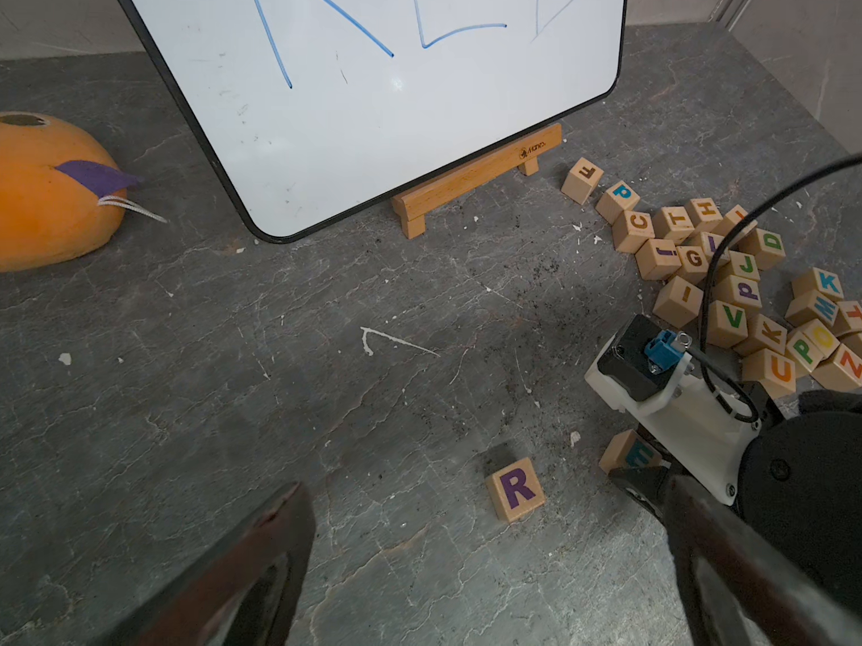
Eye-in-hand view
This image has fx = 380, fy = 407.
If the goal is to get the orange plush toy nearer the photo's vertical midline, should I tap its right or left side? left
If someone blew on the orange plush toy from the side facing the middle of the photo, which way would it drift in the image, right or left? left
